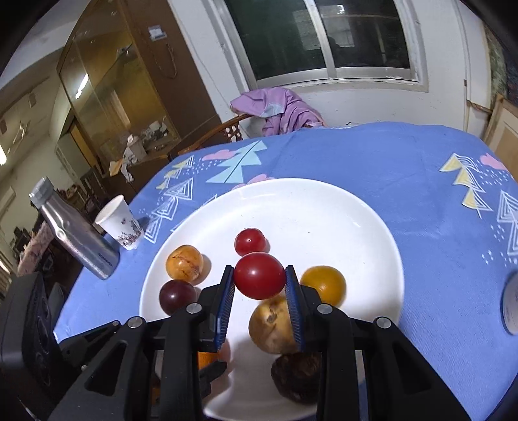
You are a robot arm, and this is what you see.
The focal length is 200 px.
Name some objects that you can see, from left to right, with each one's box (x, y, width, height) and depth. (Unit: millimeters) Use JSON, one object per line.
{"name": "wooden chair", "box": [81, 166, 29, 43], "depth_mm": 1305}
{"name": "white paper cup", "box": [95, 195, 49, 55], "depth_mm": 271}
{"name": "white plate", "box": [139, 179, 265, 242], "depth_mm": 218}
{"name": "yellow-orange round fruit", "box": [166, 245, 37, 37], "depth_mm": 190}
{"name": "wooden chair", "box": [178, 114, 74, 41], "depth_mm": 989}
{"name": "purple cloth", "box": [231, 87, 93, 49], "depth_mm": 812}
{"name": "brown potato", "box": [249, 295, 48, 59], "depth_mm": 119}
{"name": "yellow-orange round fruit", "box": [300, 266, 46, 41], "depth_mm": 130}

